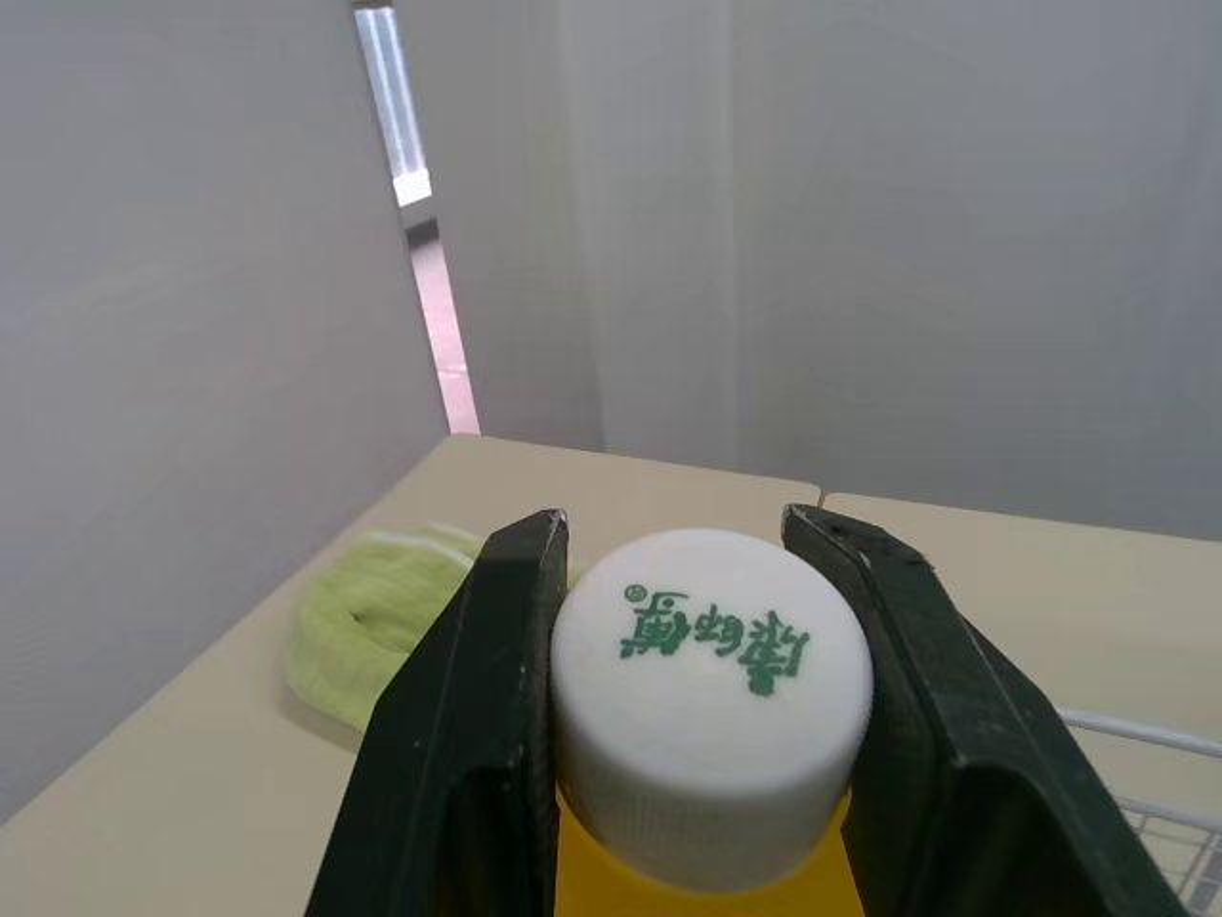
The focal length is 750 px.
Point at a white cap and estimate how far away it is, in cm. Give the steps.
Position in the image: (715, 686)
Opposite edges: (556, 710), (867, 710)
Size in pixels = 867 - 556 = 311 px
Physical size ≈ 2.8 cm
Distance = focal length × physical size / size in pixels = 750 × 2.8 / 311 = 6.8 cm
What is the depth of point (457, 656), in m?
0.065
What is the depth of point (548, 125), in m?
0.722
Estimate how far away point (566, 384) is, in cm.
87.4
